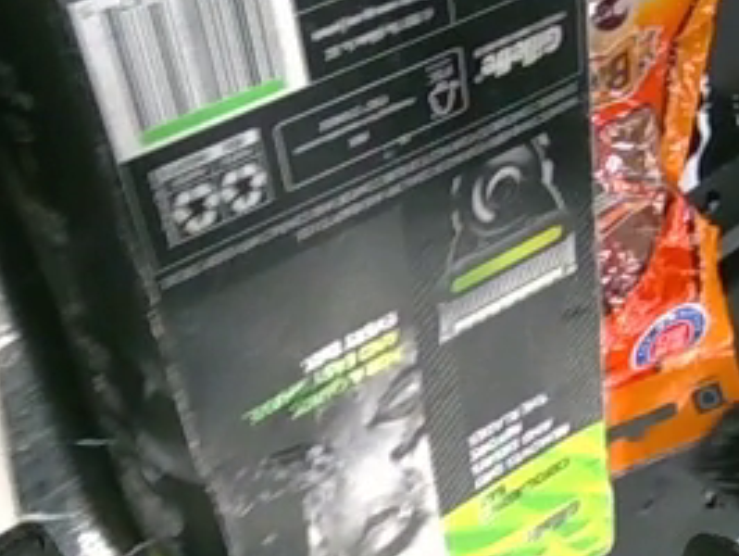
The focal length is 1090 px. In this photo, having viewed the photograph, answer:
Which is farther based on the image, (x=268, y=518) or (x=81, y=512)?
(x=81, y=512)

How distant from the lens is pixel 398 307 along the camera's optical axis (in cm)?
19.7

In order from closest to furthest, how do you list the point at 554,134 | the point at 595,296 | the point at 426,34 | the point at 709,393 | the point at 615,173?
the point at 426,34 → the point at 554,134 → the point at 595,296 → the point at 615,173 → the point at 709,393

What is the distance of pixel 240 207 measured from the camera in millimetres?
169

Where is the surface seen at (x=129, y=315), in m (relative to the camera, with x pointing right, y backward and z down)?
(-0.038, -0.171, 0.006)

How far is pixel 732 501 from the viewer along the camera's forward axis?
15.2 centimetres

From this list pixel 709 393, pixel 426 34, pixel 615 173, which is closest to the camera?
pixel 426 34

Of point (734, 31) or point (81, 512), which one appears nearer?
point (81, 512)

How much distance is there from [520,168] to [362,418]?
5.5 centimetres

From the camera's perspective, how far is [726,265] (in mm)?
363

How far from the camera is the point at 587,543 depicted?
0.261 m

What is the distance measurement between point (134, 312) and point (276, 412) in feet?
0.110

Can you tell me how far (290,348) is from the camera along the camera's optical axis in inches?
7.29

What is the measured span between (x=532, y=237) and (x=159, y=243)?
0.080 m

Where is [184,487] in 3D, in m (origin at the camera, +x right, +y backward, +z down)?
(-0.033, -0.190, 0.037)

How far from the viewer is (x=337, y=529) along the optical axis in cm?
20.8

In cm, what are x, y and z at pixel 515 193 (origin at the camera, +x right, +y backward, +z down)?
(2.7, -20.5, -1.5)

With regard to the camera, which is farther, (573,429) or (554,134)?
(573,429)

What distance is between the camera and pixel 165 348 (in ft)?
0.556

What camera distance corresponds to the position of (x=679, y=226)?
284mm

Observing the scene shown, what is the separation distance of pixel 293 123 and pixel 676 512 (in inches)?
10.29

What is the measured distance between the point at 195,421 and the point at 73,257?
0.033 metres
